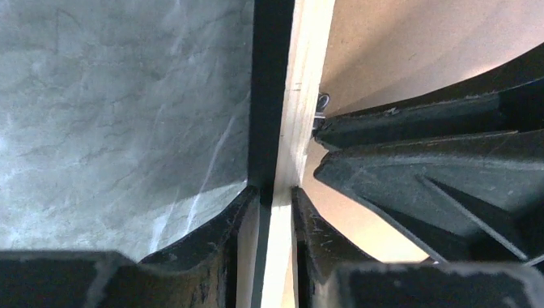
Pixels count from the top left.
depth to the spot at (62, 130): 10cm.
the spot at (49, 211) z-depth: 11cm.
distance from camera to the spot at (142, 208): 13cm.
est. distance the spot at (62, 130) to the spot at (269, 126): 6cm.
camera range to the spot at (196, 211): 15cm.
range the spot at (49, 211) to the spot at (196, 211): 5cm.
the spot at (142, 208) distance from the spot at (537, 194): 14cm.
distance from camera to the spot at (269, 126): 13cm.
